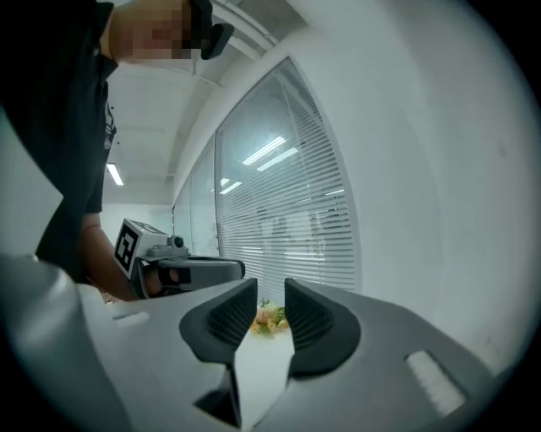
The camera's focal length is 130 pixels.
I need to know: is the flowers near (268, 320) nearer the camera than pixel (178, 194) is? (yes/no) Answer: yes
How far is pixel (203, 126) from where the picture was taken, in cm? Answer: 176.1 cm
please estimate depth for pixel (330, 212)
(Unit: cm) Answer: 50.1 cm
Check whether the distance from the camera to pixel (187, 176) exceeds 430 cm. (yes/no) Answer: no
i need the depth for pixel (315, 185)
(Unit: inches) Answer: 21.5 in
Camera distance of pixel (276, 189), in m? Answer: 0.696 m
